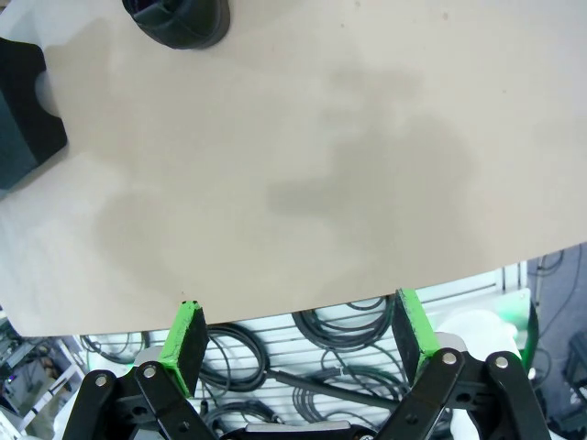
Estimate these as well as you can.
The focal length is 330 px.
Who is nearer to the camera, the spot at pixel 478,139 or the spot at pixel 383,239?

the spot at pixel 478,139

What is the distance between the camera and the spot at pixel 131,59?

about 304 millimetres

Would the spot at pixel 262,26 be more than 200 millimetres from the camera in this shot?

yes

